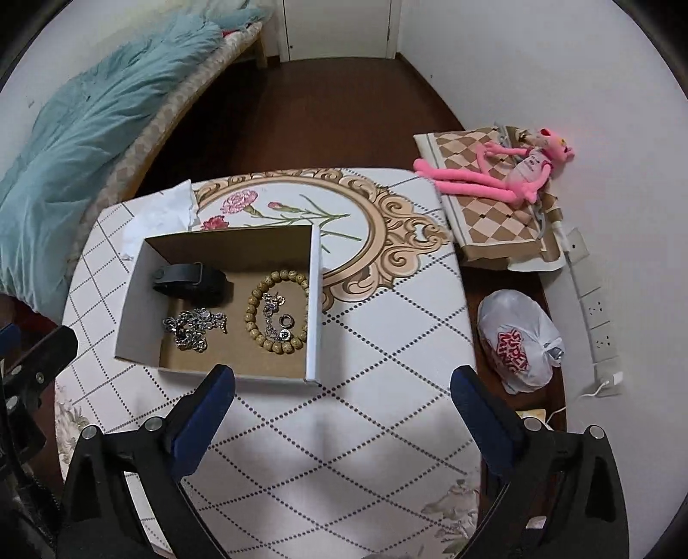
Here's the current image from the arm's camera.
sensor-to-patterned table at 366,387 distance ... 0.225 m
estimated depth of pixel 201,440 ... 0.073 m
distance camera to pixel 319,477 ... 0.192 m
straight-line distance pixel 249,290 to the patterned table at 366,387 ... 0.147 m
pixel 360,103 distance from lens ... 1.159 m
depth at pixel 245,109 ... 1.161 m
